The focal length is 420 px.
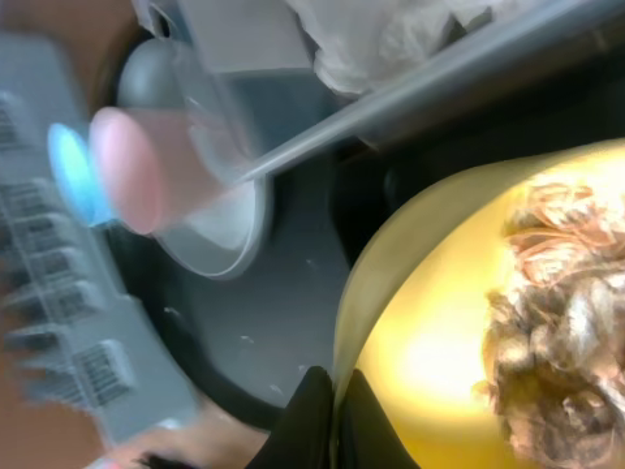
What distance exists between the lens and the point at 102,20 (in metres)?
0.40

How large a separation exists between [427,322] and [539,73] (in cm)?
13.1

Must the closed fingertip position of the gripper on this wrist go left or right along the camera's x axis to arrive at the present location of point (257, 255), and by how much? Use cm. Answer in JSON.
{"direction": "left", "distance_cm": 4.8}

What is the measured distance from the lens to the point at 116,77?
397 millimetres

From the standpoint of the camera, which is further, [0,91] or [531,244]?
[0,91]

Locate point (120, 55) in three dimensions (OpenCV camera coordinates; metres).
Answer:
(-0.174, -0.162, 0.389)

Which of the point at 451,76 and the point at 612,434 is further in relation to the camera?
the point at 451,76

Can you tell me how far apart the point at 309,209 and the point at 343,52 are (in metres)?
0.12

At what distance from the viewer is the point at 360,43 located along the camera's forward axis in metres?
0.20

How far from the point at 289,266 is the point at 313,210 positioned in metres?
0.06

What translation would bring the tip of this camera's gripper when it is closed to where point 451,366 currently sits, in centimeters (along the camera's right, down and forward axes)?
(3.3, 0.1, 1.6)

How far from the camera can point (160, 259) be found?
451 millimetres

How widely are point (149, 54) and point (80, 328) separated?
0.967 ft

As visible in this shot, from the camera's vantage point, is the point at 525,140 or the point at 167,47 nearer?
the point at 525,140

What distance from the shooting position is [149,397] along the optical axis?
0.49 m

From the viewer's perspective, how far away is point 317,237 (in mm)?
292

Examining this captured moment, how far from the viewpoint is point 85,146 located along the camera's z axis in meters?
0.28

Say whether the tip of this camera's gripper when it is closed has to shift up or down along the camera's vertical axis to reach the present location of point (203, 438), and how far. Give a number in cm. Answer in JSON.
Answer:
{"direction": "down", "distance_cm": 21.4}

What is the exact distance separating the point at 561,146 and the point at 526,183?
109 mm

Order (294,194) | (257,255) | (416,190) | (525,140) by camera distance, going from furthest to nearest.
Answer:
1. (257,255)
2. (294,194)
3. (416,190)
4. (525,140)

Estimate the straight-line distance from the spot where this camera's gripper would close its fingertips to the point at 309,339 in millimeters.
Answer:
239

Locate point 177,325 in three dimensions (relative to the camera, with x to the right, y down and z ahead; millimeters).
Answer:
(-147, 99, 471)

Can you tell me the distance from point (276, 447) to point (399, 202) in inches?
7.55

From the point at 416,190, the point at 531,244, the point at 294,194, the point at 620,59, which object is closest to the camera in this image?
the point at 531,244

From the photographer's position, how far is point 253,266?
1.144 ft

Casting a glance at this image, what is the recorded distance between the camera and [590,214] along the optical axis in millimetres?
94

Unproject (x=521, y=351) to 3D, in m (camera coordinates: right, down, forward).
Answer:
(0.055, 0.031, 0.107)
